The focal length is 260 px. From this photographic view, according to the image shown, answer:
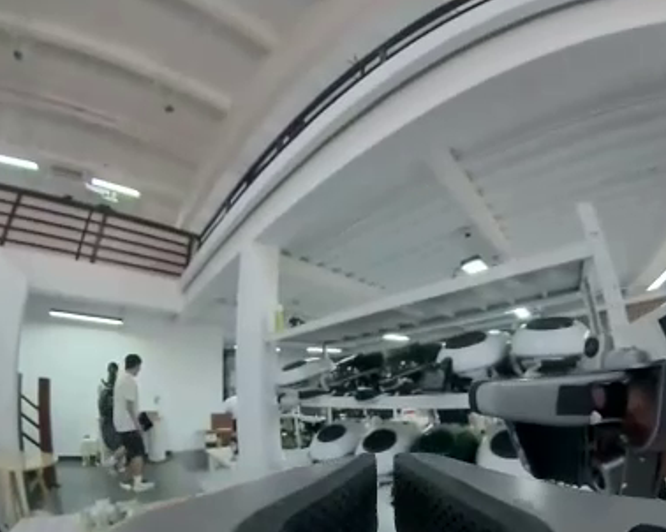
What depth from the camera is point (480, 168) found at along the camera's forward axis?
1.73 meters

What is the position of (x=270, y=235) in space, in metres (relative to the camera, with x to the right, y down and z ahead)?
(-0.491, -0.248, 2.149)

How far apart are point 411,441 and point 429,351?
43.9 cm

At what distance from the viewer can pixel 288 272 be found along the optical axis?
2973mm

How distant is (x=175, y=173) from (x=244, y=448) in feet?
21.45

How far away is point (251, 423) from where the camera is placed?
165.8 centimetres

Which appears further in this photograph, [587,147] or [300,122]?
[300,122]

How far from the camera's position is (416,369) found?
3.343ft

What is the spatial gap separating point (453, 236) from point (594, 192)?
140.8 cm

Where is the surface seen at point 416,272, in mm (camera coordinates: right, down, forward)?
(1098, 59, 3426)

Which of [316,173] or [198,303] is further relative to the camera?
[198,303]

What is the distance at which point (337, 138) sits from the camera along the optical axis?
1.66 metres

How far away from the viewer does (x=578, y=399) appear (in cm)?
10.5

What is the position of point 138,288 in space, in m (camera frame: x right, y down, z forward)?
(-2.746, 0.196, 3.464)

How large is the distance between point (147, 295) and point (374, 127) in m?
3.69

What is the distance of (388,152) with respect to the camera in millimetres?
1438

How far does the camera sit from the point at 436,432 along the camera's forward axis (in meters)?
0.94

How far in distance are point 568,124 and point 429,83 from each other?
950 millimetres

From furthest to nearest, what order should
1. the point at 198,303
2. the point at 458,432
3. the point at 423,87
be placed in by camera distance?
1. the point at 198,303
2. the point at 423,87
3. the point at 458,432

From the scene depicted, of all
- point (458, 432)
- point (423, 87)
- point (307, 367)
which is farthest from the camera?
point (307, 367)

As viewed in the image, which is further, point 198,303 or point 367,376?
point 198,303

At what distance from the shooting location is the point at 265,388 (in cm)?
174.9

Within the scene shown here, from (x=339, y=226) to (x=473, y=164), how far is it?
126.4 centimetres
